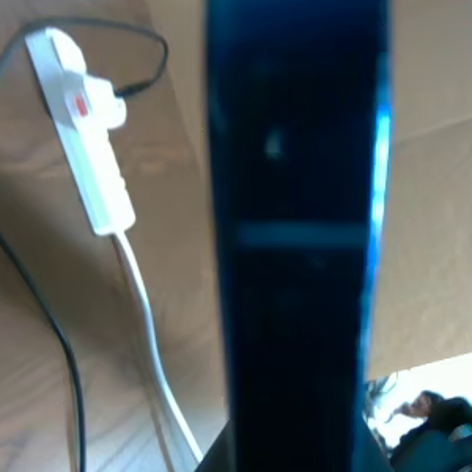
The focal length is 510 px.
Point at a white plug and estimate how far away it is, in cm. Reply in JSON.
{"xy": [85, 106], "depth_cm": 48.0}
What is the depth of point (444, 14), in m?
0.83
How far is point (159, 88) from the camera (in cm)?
85.0
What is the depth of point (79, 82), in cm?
48.1
